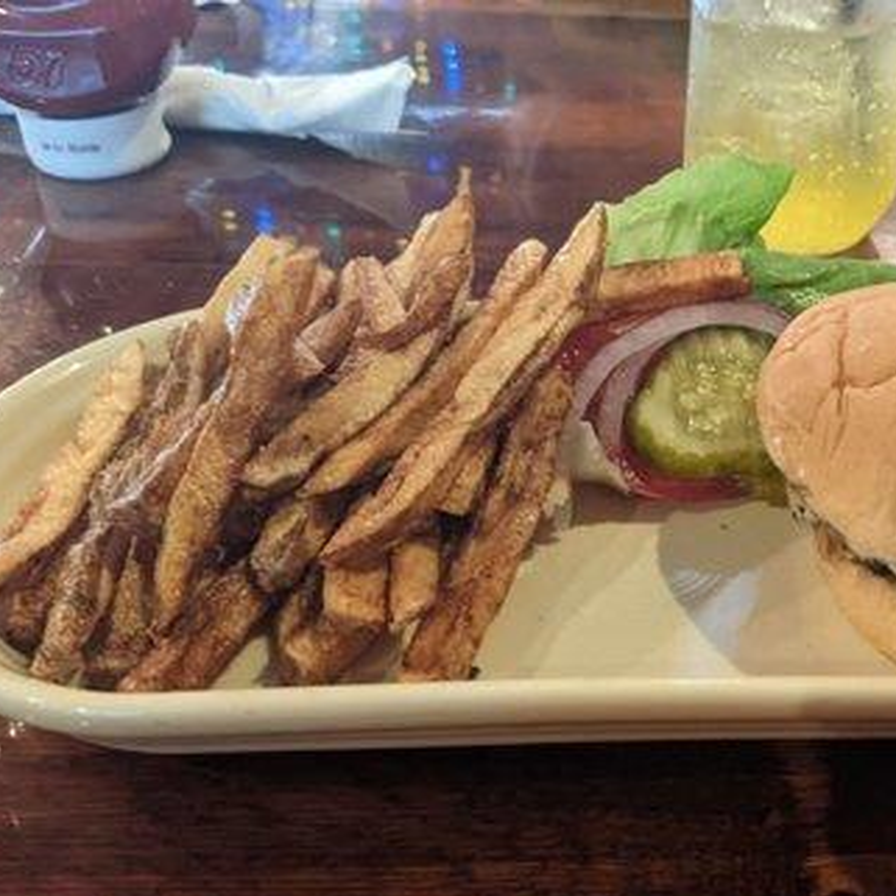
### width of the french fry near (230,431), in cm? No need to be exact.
1cm, roughly.

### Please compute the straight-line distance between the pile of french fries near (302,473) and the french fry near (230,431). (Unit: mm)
Just about 17mm.

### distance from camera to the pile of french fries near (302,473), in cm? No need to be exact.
I'd say 40cm.

